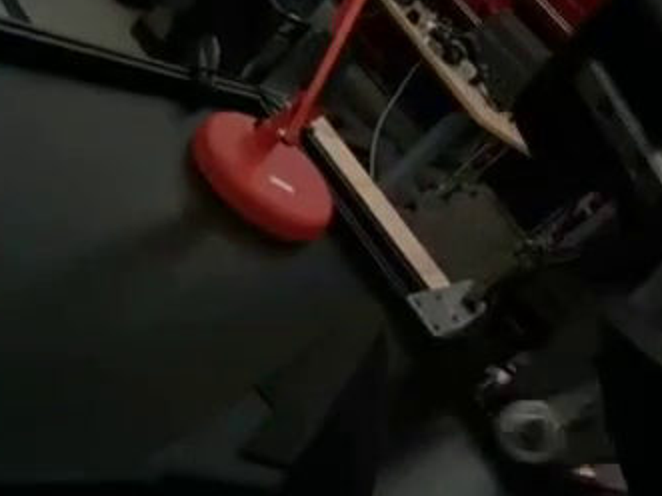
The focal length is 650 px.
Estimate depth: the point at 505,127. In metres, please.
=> approx. 2.688 m
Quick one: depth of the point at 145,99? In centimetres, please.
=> approx. 59.7 cm
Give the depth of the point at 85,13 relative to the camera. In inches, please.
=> approx. 98.3 in
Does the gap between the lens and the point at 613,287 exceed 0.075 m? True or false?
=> true
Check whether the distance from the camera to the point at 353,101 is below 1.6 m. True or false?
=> false
